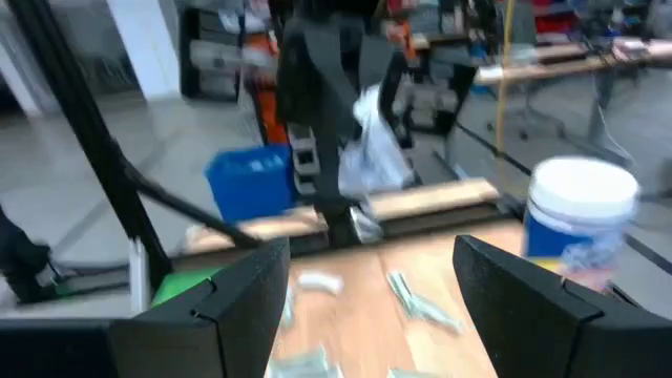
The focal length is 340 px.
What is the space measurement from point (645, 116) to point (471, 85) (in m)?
3.881

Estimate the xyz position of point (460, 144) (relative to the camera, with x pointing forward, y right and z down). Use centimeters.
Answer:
(304.2, 109.3, -41.6)

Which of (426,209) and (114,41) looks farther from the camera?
(114,41)

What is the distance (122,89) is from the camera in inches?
216.19

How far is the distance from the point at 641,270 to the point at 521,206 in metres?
1.365

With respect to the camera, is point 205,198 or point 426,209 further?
point 205,198

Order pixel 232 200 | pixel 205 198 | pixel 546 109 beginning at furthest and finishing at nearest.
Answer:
pixel 546 109
pixel 205 198
pixel 232 200

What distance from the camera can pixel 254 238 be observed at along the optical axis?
2.131ft

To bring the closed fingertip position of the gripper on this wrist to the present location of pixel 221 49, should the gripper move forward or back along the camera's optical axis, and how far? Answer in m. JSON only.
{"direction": "forward", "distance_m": 0.091}

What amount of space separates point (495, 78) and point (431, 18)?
2566 millimetres

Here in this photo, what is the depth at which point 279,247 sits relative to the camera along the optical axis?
0.310 ft

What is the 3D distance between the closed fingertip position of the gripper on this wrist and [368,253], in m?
0.562

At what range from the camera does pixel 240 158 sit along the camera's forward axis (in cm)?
255.4

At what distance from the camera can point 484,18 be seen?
3.900 meters

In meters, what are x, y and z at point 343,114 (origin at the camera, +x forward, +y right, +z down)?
(0.159, 0.003, -0.035)

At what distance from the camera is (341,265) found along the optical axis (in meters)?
0.642

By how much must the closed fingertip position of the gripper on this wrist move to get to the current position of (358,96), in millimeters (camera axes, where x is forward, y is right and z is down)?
(58, 0, -65)

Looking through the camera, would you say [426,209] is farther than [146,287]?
Yes

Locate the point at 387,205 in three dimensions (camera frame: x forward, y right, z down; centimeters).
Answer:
(78.7, 11.5, 3.3)

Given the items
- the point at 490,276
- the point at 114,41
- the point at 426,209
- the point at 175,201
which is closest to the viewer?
the point at 490,276

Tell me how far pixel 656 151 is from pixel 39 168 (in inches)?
231.62

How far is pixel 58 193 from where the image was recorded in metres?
3.193

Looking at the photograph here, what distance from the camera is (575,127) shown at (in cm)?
291.2

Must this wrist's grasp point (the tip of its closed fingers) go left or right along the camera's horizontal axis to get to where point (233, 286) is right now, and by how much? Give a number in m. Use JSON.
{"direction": "left", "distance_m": 0.032}

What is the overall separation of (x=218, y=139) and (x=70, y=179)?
152.2 centimetres

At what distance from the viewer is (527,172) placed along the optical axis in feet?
8.031

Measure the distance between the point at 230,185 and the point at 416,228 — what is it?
1.782 m
